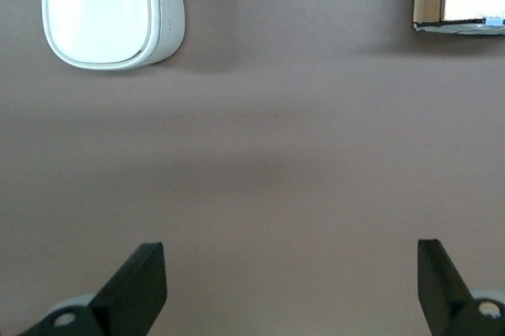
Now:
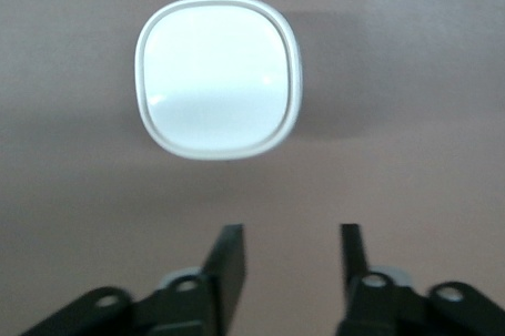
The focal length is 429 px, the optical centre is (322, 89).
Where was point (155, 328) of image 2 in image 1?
on the gripper
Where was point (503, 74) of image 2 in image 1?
[341, 30]
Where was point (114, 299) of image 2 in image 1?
on the gripper
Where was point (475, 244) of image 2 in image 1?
[319, 160]
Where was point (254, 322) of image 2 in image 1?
[149, 214]
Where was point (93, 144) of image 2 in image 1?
[27, 70]
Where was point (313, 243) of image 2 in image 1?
[194, 154]
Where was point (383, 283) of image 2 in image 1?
on the gripper
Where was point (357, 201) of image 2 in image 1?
[229, 122]
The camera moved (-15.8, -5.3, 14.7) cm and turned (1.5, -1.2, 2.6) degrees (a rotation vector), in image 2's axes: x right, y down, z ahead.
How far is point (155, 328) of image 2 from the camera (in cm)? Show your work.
In image 1: it moves with the camera, so can't triangulate
Depth by eye ≈ 8.6 cm
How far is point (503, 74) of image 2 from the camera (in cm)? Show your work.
In image 1: (341, 30)
Lens distortion: small
With the camera's turn undone = (341, 30) rotated by (-1.5, 1.2, -2.6) degrees = (347, 40)
Disparity in x = 347 − 503 = -156 px
Pixels from centre = 347 − 322 = 25 px
Depth = (focal length × move right − pixels from centre × move ahead) / disparity = (429 × (-15.8) − 25 × 14.7) / (-156) = (-6778.2 − 367.5) / (-156) = -7145.7 / (-156) = 45.8 cm
